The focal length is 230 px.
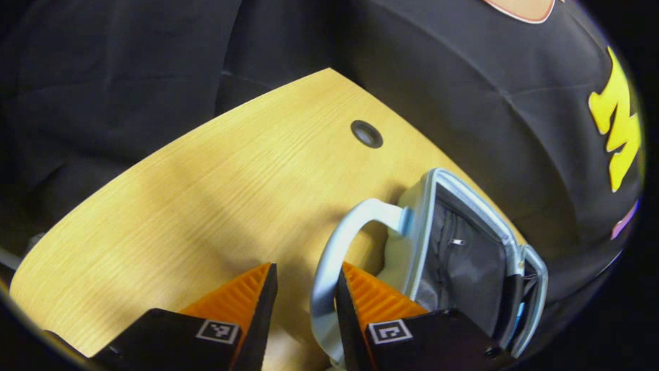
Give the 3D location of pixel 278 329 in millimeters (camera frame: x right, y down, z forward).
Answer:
(-31, 111, 122)

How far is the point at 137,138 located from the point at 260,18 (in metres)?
0.365

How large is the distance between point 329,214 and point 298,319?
102 millimetres

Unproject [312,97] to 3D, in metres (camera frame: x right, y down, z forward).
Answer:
(-0.021, -0.130, 0.275)

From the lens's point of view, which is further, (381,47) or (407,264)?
(381,47)

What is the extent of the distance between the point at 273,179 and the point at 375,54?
31.3cm

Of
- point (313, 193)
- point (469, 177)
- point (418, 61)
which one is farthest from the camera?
point (469, 177)

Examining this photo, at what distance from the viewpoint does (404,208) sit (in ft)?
0.616

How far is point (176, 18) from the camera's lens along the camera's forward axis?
0.619 feet

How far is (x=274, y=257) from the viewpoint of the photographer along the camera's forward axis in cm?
14.9

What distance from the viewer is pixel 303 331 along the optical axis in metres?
0.129

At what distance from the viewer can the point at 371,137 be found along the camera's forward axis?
29.5cm

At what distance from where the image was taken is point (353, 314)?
8.8 centimetres

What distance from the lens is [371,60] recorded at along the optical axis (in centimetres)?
33.6

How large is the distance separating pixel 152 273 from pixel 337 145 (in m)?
0.222

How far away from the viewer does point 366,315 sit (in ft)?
0.277

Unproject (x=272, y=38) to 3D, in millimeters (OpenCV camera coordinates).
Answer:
(-102, -308, 327)

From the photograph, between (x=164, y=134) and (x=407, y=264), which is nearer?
(x=407, y=264)

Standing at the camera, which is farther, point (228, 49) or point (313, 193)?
point (228, 49)

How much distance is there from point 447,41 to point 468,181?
31.3 centimetres

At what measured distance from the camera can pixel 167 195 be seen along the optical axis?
12.5cm

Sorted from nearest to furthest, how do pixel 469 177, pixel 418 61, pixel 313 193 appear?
pixel 313 193 → pixel 418 61 → pixel 469 177

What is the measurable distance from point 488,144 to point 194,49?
0.562 meters
